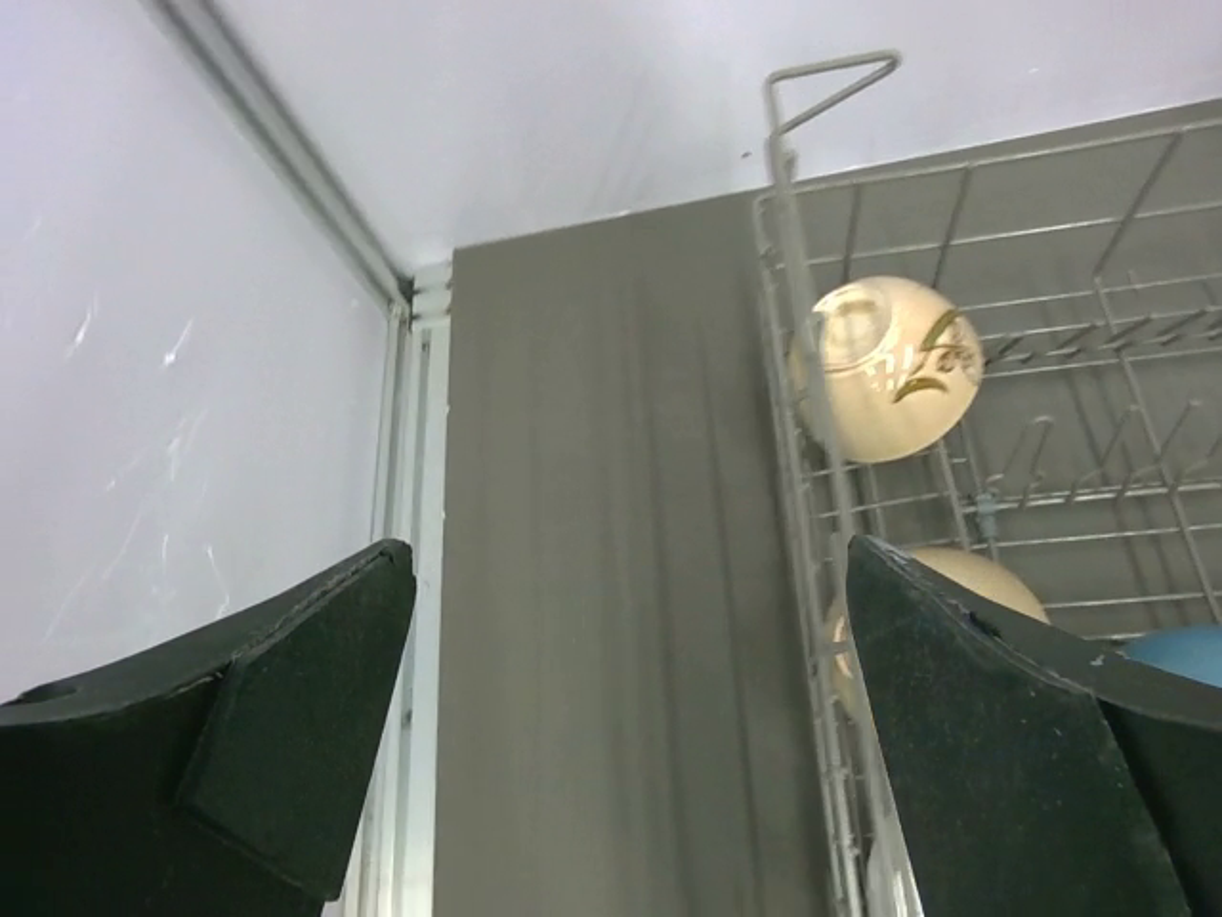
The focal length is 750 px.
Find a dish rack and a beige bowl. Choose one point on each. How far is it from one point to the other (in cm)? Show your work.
Dish rack: at (1075, 247), depth ≈ 55.9 cm
Beige bowl: at (902, 352), depth ≈ 41.4 cm
Gap in the image plane ≈ 21.3 cm
Depth gap = 55.9 - 41.4 = 14.5 cm
Distance = sqrt(gap in the image plane^2 + depth gap^2) = sqrt(21.3^2 + 14.5^2) = 25.8 cm
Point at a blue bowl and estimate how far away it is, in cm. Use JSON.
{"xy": [1190, 650], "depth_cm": 33.2}
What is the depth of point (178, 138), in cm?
46.2
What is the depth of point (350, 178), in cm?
61.6
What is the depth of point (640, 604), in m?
0.510
